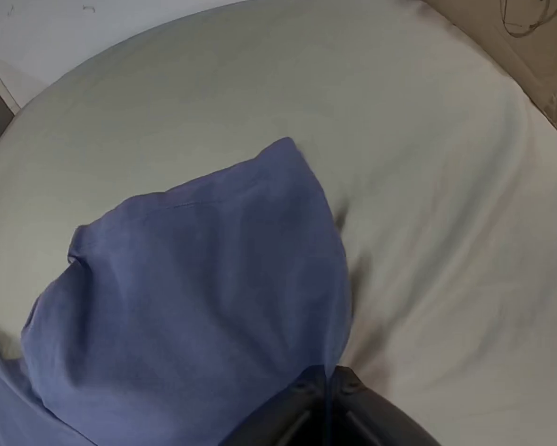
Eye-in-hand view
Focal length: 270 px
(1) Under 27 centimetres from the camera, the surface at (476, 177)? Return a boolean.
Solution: true
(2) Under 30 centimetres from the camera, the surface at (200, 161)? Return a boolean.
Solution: true
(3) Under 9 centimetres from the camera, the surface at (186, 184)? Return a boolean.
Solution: false
